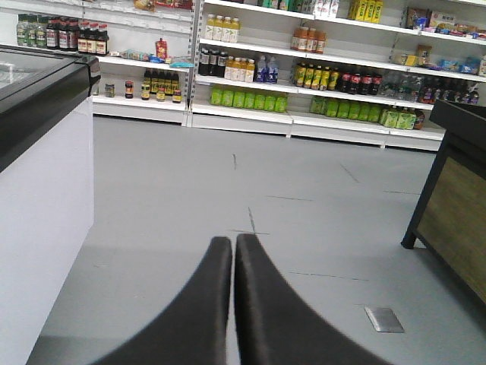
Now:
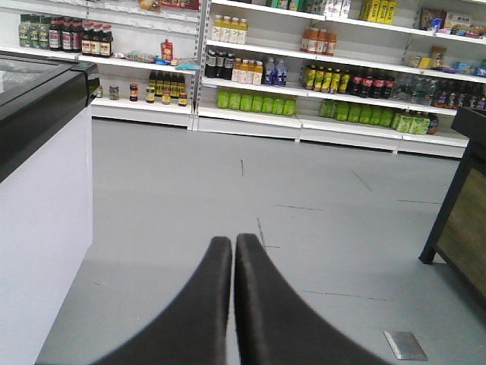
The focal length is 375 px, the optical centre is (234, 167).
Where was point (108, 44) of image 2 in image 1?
[104, 43]
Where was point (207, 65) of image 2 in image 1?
[201, 63]
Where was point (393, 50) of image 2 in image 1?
[381, 48]
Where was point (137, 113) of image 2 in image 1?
[132, 110]
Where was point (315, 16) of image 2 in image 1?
[305, 15]
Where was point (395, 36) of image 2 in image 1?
[382, 35]
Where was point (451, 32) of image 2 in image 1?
[436, 30]
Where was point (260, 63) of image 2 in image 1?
[251, 61]
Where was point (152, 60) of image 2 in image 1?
[147, 58]
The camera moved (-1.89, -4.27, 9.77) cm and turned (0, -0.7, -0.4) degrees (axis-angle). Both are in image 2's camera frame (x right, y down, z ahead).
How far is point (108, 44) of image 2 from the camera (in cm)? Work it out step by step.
Match in image 1: (104, 43)
Lens distortion: small
Without the rotation = (104, 43) rotated by (0, 0.7, 0.4) degrees = (110, 43)
Parallax in x = 110 - 108 = 2 px, too small to triangulate
Depth by eye: about 286.8 cm
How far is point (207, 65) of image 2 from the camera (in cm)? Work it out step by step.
Match in image 1: (201, 63)
Lens distortion: small
Without the rotation = (201, 63) rotated by (0, 0.7, 0.4) degrees = (206, 63)
Parallax in y = 63 - 65 = -2 px, too small to triangulate
Depth by eye: about 312.4 cm
